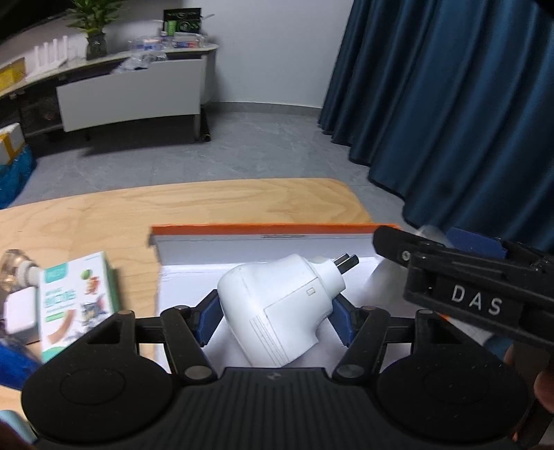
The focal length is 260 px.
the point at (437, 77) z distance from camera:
67.1 cm.
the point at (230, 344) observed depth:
17.8 cm.
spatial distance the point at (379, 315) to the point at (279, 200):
23.0 cm.
